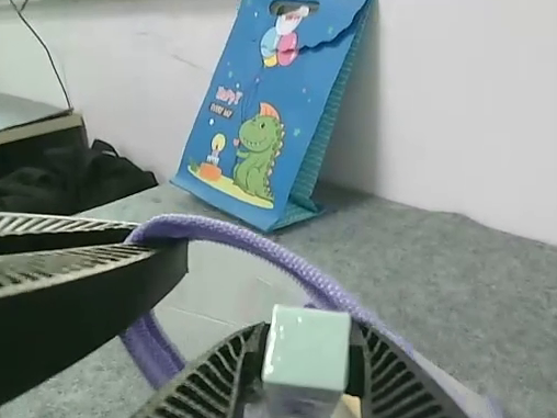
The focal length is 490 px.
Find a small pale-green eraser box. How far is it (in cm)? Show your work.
Pixel: (306, 363)
Edges: (262, 367), (348, 375)
Apparent size = √((348 - 262)² + (375 - 367)²) = 86 px
Physical size ≈ 2.0 cm
Depth = focal length · physical size / apparent size = 490 · 2.0 / 86 = 11.4 cm
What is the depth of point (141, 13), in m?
0.833
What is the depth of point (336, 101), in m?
0.509
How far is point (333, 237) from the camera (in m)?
0.504
